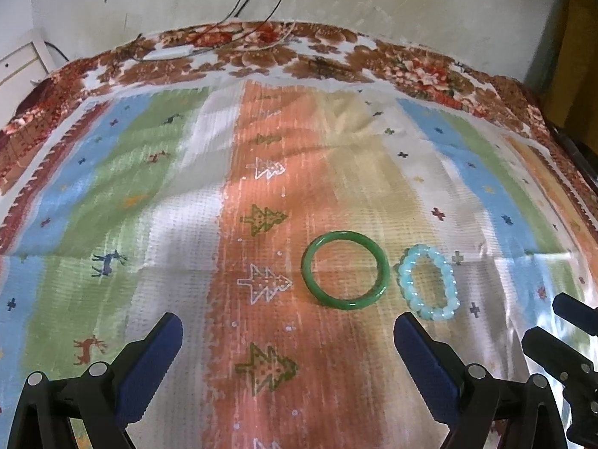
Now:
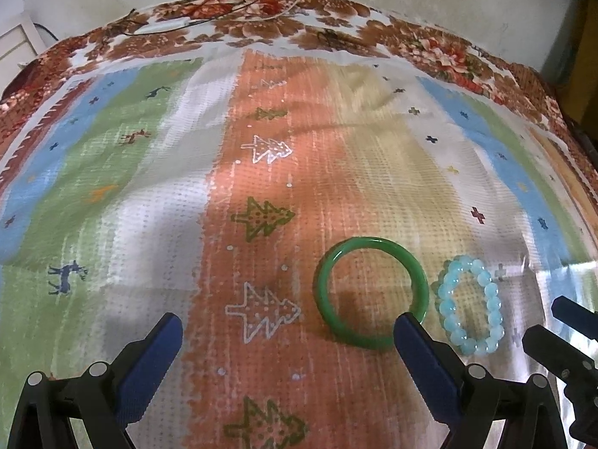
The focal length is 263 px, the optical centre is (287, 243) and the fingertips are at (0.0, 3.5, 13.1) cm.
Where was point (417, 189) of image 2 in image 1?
[385, 196]
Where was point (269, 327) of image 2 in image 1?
[269, 293]
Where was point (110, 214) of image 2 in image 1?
[146, 215]
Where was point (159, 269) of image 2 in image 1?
[186, 255]
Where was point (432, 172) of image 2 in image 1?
[400, 181]
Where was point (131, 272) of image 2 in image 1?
[164, 257]
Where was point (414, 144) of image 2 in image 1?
[387, 160]
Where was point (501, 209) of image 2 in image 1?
[462, 208]
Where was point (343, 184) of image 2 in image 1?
[324, 193]
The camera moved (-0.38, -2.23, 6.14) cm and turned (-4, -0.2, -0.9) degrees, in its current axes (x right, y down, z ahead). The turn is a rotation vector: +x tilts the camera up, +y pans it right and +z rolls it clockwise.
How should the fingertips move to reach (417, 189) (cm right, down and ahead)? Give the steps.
Match in image 1: (385, 196)
Lens distortion: too large to triangulate
Depth: about 20.6 cm
Right of the camera: about 11.3 cm
Down from the camera: about -4.6 cm
Offset = (right, down, depth) - fingertips = (11.3, -4.6, 20.6) - (0.0, 3.5, 13.1) = (11.3, -8.1, 7.5) cm
Between the fingers? no
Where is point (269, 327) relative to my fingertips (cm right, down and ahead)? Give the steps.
Match in image 1: (269, 293)
Lens distortion: small
With the camera's turn undone = (269, 293) rotated by (4, 0.2, 0.9) degrees = (269, 274)
Disparity in y = 274 - 327 = -53 px
Pixels from centre = 274 - 243 = 31 px
Depth = (focal length * move down - pixels from centre * move ahead) / disparity = (263 * (-2.23) - 31 * 6.14) / (-53) = (-586.49 - 190.34) / (-53) = -776.83 / (-53) = 14.7 cm
Right of the camera = (x - centre x) * depth / focal length = (269 - 287) * 14.7 / 263 = -1.0 cm
Down from the camera = (y - centre y) * depth / focal length = (327 - 243) * 14.7 / 263 = 4.7 cm
Offset = (right, down, depth) - fingertips = (-1.0, 4.7, 14.7) - (0.0, 3.5, 13.1) = (-1.0, 1.2, 1.6) cm
Between the fingers? maybe
